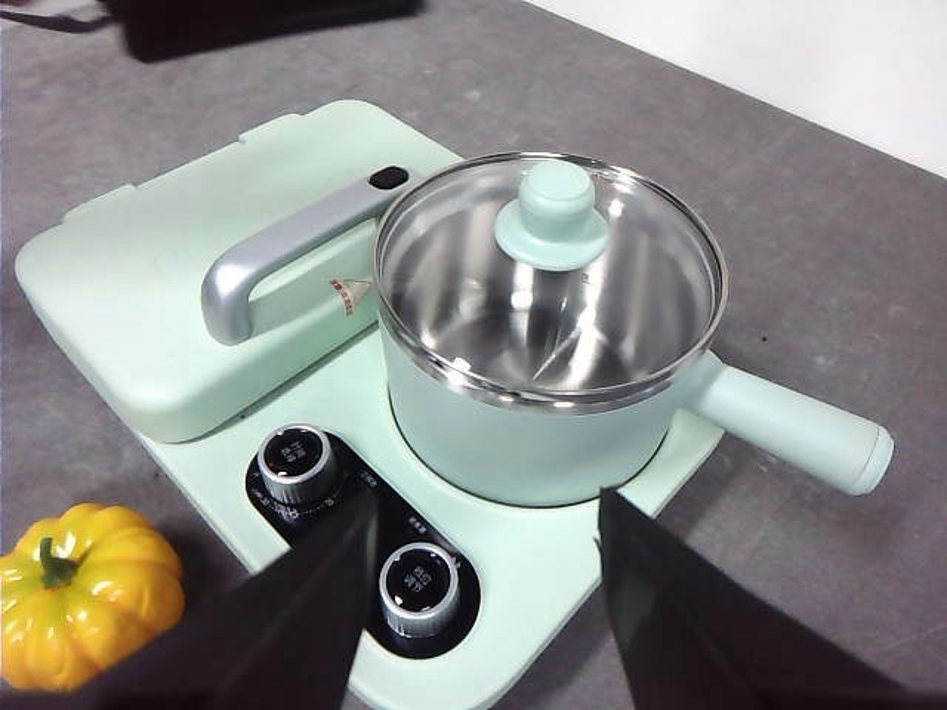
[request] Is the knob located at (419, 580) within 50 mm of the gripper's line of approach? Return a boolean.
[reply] false
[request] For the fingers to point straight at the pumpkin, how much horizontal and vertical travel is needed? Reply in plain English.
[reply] The horizontal and vertical correction to target the pumpkin is 174 mm left and 128 mm down.
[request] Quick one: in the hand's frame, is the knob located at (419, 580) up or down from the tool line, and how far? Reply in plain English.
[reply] The gripper's vertical error to the knob located at (419, 580), expressed in its own frame, is 118 mm down.
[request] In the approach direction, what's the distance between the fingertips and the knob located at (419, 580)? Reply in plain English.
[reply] The forward distance from the fingertips along the approach axis to the knob located at (419, 580) is 122 mm.
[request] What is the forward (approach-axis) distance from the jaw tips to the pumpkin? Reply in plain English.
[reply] For the fingertips to be even with the pumpkin, the arm must advance 135 mm.
